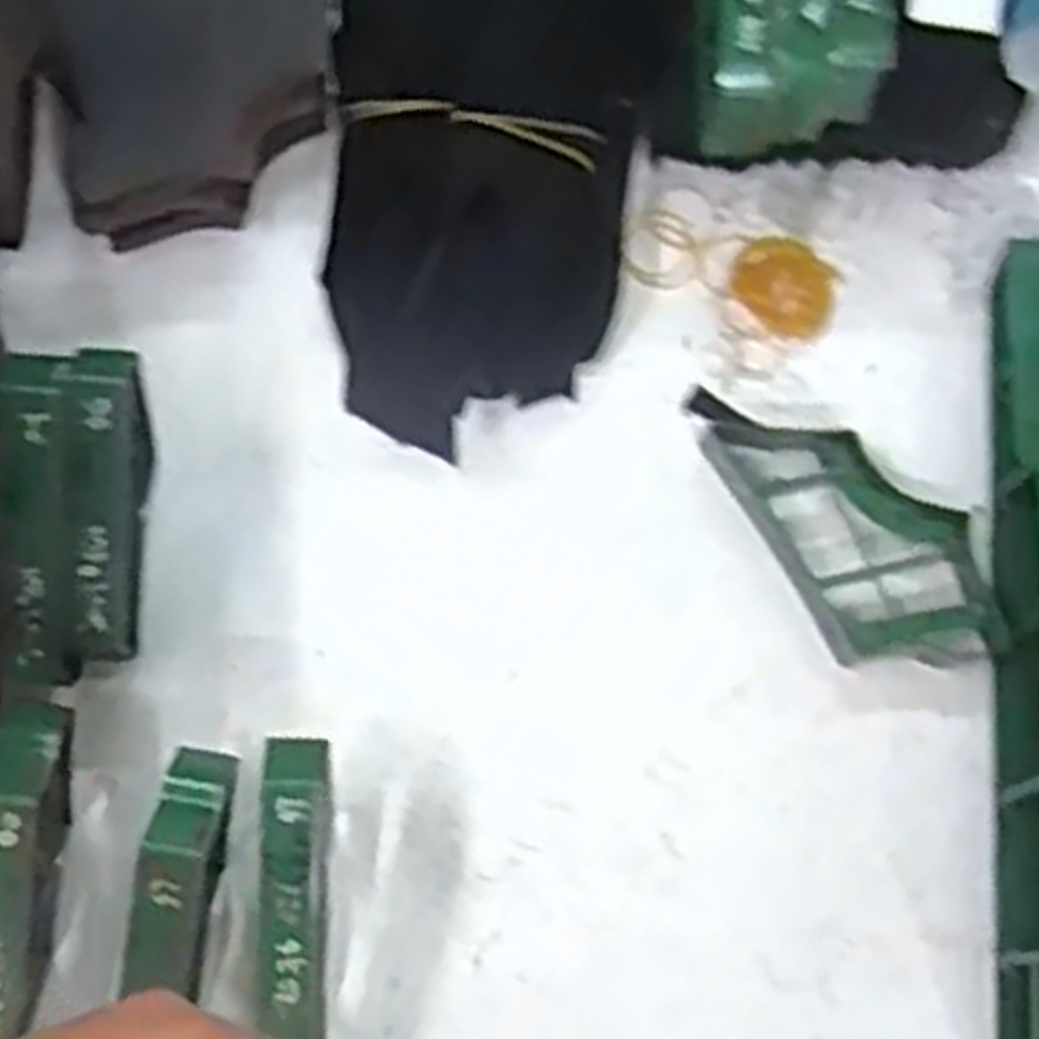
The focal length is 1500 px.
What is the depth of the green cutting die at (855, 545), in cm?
82.5
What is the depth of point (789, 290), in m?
0.869
